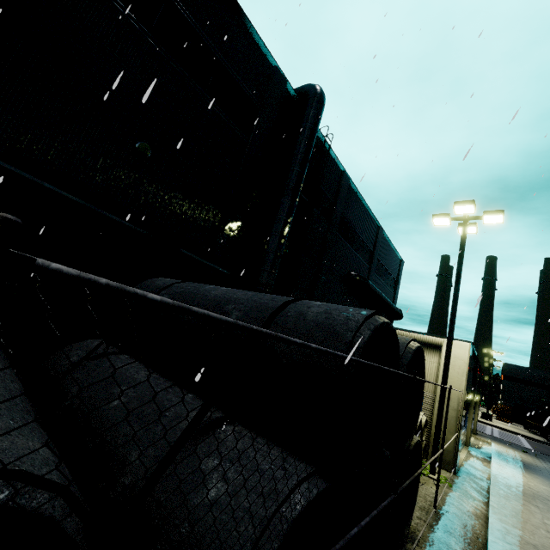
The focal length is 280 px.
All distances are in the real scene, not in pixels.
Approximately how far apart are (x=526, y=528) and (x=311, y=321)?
9259 millimetres

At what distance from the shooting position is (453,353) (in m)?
11.7

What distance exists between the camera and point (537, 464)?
16.6 meters

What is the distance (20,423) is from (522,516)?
1218cm

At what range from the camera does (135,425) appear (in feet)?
10.6

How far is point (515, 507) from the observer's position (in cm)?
841

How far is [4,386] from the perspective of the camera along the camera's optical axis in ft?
8.84

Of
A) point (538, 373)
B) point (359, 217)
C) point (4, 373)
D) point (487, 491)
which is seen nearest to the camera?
point (4, 373)

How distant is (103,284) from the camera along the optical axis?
2.79ft

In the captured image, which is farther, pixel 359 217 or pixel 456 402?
pixel 359 217

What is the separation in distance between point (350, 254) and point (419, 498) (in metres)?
15.5

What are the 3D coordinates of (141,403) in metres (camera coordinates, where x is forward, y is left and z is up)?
(3.56, 1.73, -1.66)

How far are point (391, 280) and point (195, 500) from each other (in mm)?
29938

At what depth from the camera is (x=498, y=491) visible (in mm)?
9484

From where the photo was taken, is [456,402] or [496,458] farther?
[496,458]

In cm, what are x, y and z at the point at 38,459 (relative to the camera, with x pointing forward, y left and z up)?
(181, 156, -121)

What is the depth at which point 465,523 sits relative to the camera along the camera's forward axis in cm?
690

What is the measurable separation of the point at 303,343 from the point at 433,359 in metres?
13.0

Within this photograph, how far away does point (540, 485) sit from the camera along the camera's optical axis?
11812 millimetres

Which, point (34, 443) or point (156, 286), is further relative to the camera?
point (156, 286)

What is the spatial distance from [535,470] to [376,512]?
18855 mm

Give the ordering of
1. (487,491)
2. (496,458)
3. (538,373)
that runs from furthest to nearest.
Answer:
(538,373)
(496,458)
(487,491)

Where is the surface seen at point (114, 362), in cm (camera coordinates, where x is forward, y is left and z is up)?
(476, 278, -151)
